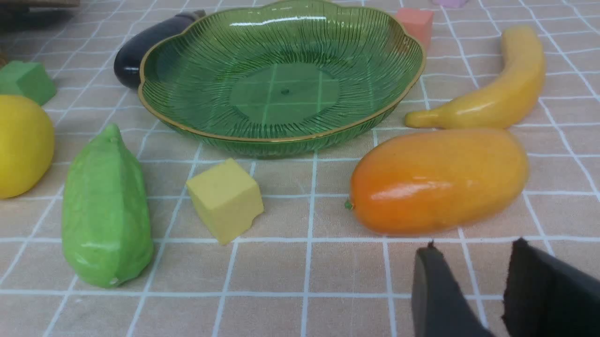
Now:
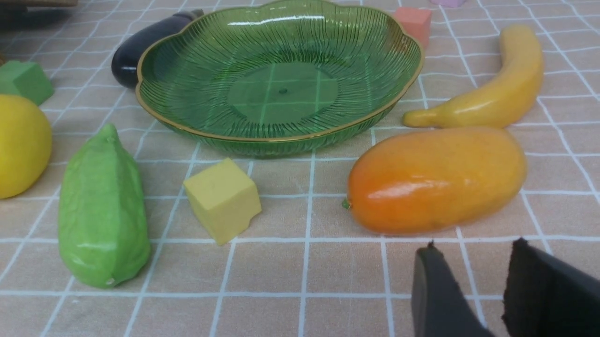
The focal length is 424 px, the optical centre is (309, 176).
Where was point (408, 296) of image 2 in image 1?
[408, 295]
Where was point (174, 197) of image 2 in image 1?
[177, 197]
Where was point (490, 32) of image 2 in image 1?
[491, 33]
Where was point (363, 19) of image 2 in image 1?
[365, 20]
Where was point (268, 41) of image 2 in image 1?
[270, 42]
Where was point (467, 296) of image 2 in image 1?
[467, 296]
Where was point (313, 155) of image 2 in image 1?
[315, 156]
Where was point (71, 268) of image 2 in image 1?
[75, 268]
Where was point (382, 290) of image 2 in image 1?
[384, 290]
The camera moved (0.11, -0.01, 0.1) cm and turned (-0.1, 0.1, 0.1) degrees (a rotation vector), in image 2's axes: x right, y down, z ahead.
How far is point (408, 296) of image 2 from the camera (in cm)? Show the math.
Match in image 1: (408, 295)
Lens distortion: small
Without the rotation = (408, 295) rotated by (0.1, -0.1, -0.1) degrees = (407, 294)
Parallax in y = 294 - 296 = -2 px, too small to triangulate
Estimated depth: about 24.0 cm
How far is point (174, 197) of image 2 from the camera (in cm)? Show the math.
Match in image 1: (177, 197)
Lens distortion: small
Without the rotation = (177, 197) rotated by (0.1, -0.1, -0.1) degrees = (176, 197)
Parallax in x = 176 - 174 = 2 px, too small to triangulate
Estimated depth: about 31.0 cm
